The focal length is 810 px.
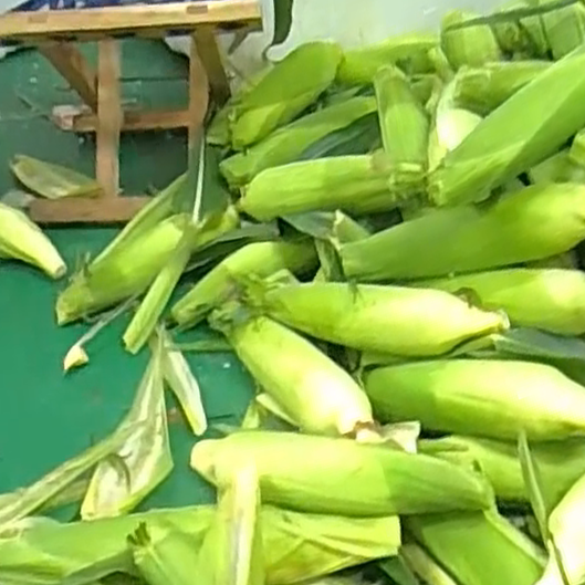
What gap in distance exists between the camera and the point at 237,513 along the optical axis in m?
0.546

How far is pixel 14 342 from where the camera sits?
2.693 ft

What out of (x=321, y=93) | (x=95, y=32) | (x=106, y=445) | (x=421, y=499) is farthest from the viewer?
(x=321, y=93)

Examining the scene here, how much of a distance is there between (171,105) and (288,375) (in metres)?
0.522

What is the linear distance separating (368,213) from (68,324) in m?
0.316

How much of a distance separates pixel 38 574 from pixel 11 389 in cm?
25.2

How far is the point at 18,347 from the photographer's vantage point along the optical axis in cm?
81.5

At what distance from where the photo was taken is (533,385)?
23.31 inches

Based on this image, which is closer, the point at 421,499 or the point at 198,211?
the point at 421,499

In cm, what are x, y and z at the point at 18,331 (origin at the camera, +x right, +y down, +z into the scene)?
(-28.1, 4.0, 82.8)

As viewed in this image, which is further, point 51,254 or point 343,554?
point 51,254

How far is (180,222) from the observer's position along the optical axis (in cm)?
82.8

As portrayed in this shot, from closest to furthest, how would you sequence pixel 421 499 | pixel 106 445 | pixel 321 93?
pixel 421 499 → pixel 106 445 → pixel 321 93

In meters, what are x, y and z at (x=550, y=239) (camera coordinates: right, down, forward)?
(0.202, -0.042, 0.639)

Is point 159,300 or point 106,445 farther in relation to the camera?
point 159,300

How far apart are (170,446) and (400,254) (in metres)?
0.257

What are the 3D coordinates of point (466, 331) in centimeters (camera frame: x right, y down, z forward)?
(13.5, 3.0, 63.4)

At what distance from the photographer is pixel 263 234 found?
81.9 cm

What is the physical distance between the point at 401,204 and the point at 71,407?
1.178 ft

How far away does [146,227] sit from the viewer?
86.1 centimetres

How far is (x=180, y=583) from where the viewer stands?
0.516 m

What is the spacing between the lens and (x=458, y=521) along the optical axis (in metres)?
0.564

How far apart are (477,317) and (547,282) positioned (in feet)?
0.195
